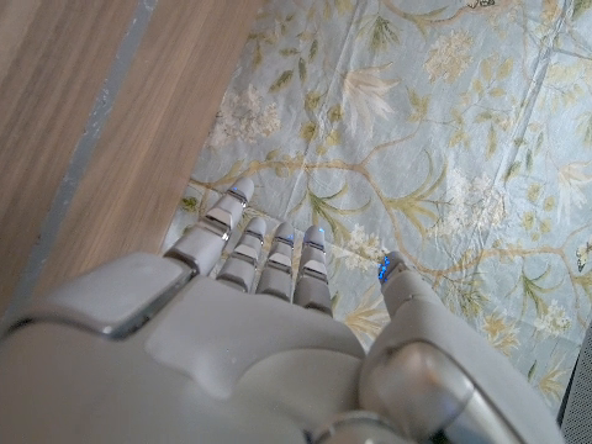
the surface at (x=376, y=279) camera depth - 0.495 m.
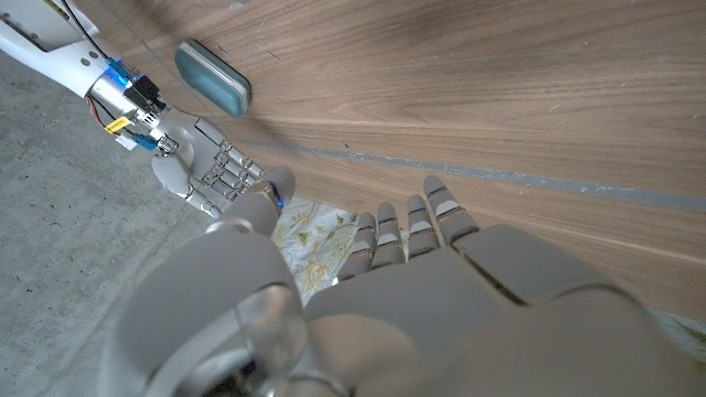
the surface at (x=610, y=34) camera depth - 0.170 m.
